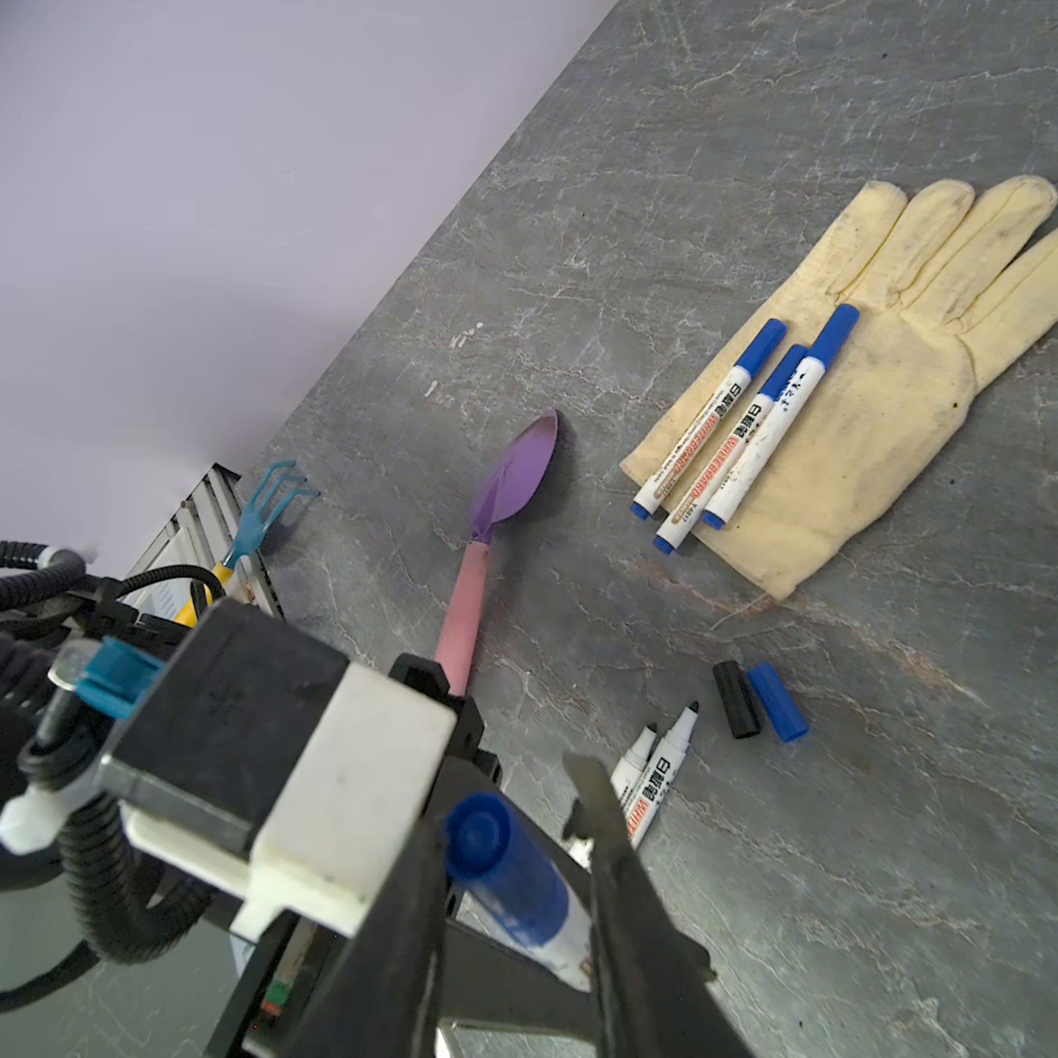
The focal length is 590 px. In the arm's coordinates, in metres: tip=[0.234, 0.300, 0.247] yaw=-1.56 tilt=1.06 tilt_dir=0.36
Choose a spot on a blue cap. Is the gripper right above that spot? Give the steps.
Blue cap: pixel (790, 725)
Where the gripper would land: (509, 848)
Error right in the picture ≈ 0.018 m
Error up in the picture ≈ 0.049 m
Picture right, in the arm's axes = (cos(yaw), sin(yaw)) = (cos(-1.56), sin(-1.56)) = (0.011, -1.000)
Picture up, in the arm's axes = (-sin(yaw), cos(yaw)) = (1.000, 0.011)
Move = error right * picture right + error up * picture up = 0.018 * (0.011, -1.000) + 0.049 * (1.000, 0.011) = (0.049, -0.017) m
New position = tip + move = (0.234, 0.300) + (0.049, -0.017) = (0.283, 0.283) m
Distance to move = sqrt(0.049^2 + (-0.017)^2) = 0.052 m
Lined up (within 0.02 m)? 0.052 >= 0.02, so no
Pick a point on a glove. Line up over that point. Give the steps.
Glove: pixel (913, 258)
Where the gripper would land: (509, 848)
Error right in the picture ≈ 0.129 m
Error up in the picture ≈ 0.271 m
Picture right, in the arm's axes = (cos(yaw), sin(yaw)) = (cos(-1.56), sin(-1.56)) = (0.011, -1.000)
Picture up, in the arm's axes = (-sin(yaw), cos(yaw)) = (1.000, 0.011)
Move = error right * picture right + error up * picture up = 0.129 * (0.011, -1.000) + 0.271 * (1.000, 0.011) = (0.272, -0.126) m
New position = tip + move = (0.234, 0.300) + (0.272, -0.126) = (0.506, 0.174) m
Distance to move = sqrt(0.272^2 + (-0.126)^2) = 0.300 m
Already lined up (within 0.02 m)? 0.300 >= 0.02, so no
